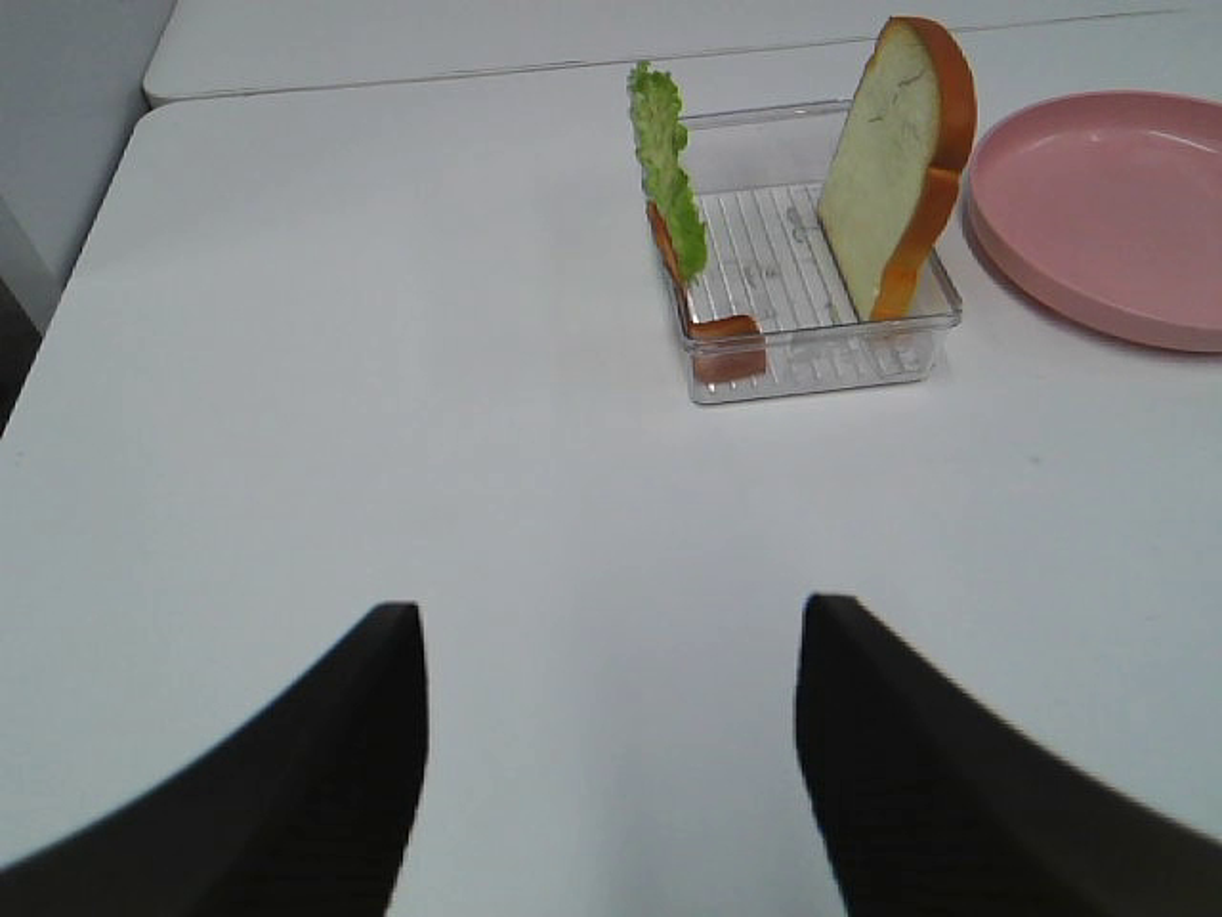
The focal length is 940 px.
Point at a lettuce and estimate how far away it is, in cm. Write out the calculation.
Position in the image: (655, 106)
Edge pixels: (646, 61), (686, 281)
Apparent size = √((686 - 646)² + (281 - 61)²) = 224 px
True size ≈ 11.8 cm
Depth = focal length × true size / apparent size = 940 × 11.8 / 224 = 49.5 cm
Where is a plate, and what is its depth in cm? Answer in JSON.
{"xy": [1096, 186], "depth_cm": 56.7}
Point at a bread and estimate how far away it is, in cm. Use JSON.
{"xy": [888, 195], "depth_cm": 46.4}
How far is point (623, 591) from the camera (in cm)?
40.7
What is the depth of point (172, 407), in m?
0.489
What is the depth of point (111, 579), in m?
0.422
